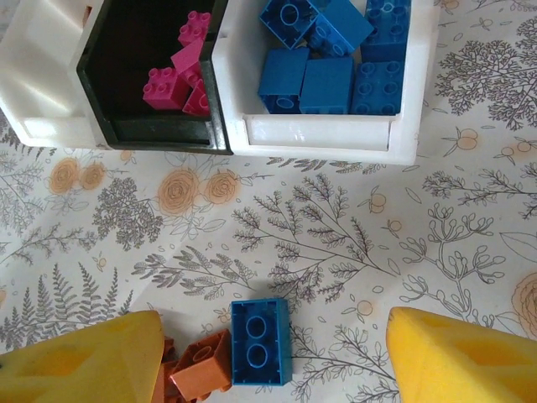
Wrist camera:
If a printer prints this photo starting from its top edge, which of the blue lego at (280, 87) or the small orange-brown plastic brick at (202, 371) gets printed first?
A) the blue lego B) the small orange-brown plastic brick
A

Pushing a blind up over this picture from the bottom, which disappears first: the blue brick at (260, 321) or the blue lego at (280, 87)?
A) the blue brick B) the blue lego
A

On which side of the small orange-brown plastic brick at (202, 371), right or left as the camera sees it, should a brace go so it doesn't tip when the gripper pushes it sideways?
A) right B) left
B

